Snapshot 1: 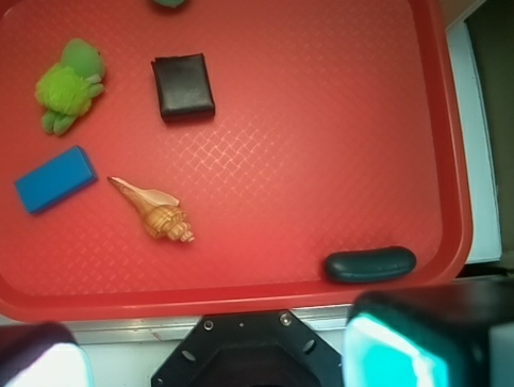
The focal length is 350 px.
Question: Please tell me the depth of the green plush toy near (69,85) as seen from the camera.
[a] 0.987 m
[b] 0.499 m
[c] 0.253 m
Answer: [c]

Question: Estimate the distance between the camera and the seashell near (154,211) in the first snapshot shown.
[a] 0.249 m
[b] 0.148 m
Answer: [a]

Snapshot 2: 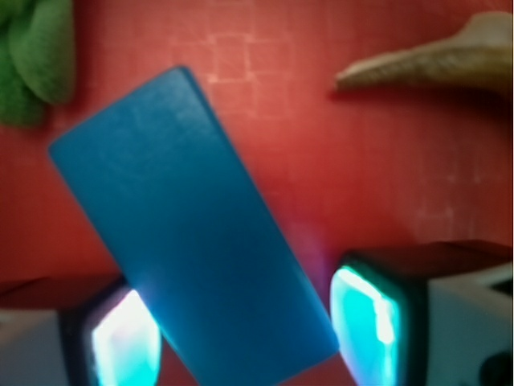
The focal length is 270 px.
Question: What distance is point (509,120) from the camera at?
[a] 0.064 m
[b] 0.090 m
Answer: [a]

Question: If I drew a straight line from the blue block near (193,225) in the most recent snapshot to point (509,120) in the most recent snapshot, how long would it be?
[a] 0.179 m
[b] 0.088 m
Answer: [b]

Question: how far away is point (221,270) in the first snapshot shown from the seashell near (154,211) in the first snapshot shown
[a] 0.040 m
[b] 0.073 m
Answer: [b]

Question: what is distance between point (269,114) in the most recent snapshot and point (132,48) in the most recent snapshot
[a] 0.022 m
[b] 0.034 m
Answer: [b]

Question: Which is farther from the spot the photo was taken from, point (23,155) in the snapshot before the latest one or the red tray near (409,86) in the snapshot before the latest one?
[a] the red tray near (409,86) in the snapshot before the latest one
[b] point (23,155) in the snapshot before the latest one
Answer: [a]

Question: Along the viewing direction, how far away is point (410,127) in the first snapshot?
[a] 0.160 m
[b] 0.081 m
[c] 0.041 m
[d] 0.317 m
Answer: [d]

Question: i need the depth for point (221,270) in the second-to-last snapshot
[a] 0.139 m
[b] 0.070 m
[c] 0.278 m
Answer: [c]

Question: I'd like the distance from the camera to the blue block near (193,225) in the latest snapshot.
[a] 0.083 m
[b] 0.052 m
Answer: [b]

